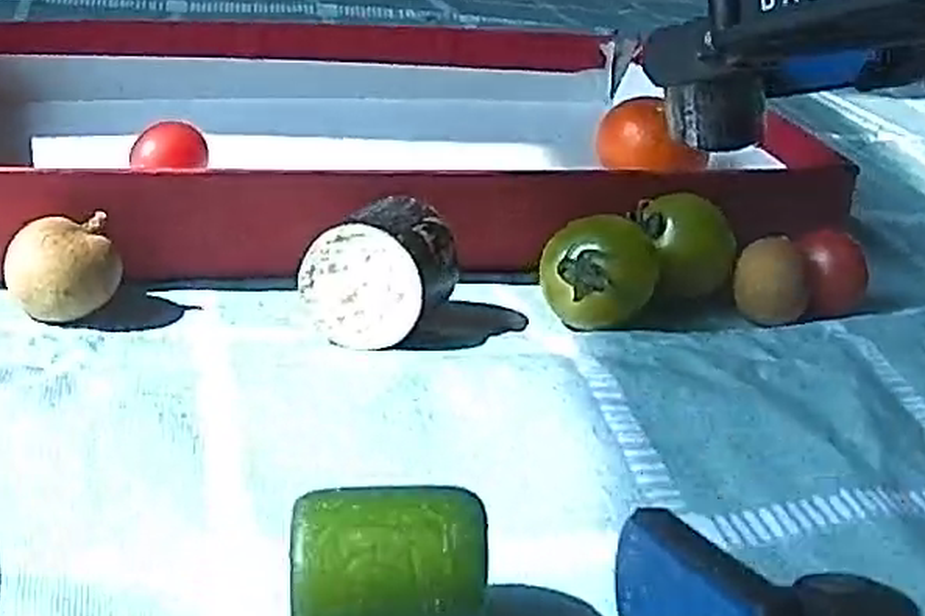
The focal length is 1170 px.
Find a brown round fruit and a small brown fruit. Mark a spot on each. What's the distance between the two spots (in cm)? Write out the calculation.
Brown round fruit: at (64, 270), depth ≈ 29.5 cm
Small brown fruit: at (769, 278), depth ≈ 33.1 cm
Gap across the image ≈ 20.1 cm
Depth gap = 33.1 - 29.5 = 3.6 cm
Total distance = √(gap across the image² + depth gap²) = √(20.1² + 3.6²) = 20.4 cm
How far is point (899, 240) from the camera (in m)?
0.421
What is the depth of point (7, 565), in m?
0.199
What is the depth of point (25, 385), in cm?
26.0
